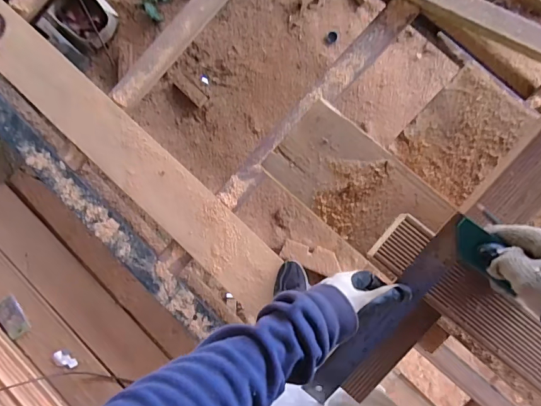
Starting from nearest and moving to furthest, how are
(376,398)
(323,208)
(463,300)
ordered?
(463,300)
(323,208)
(376,398)

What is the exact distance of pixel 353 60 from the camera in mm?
1304

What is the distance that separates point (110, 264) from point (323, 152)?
111.3 centimetres

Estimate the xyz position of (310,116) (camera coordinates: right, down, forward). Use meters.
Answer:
(0.060, -0.131, 0.623)

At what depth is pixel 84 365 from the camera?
1396 millimetres

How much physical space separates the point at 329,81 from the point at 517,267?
3.283 feet

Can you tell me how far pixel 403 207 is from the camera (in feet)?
1.948

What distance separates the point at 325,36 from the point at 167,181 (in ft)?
4.741

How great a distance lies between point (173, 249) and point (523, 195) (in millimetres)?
1016

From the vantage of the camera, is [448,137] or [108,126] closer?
[448,137]

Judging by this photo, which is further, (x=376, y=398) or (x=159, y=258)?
(x=159, y=258)

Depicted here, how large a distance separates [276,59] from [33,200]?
148.3 cm

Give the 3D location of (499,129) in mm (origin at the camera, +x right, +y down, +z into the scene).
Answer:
(350, -111, 630)

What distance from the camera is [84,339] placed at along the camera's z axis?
139.3cm

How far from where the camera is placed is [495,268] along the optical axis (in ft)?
1.435

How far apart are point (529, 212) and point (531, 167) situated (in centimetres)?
6.0

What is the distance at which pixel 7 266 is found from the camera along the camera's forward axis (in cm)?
147.6

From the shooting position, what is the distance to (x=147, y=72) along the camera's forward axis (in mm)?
1365

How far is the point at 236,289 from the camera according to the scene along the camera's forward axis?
48.48 inches

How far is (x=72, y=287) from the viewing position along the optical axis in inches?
56.31

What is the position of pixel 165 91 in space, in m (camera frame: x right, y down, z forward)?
(-0.615, -0.641, 2.342)

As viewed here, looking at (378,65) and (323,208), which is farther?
(378,65)

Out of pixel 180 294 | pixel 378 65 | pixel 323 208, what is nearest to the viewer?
pixel 323 208
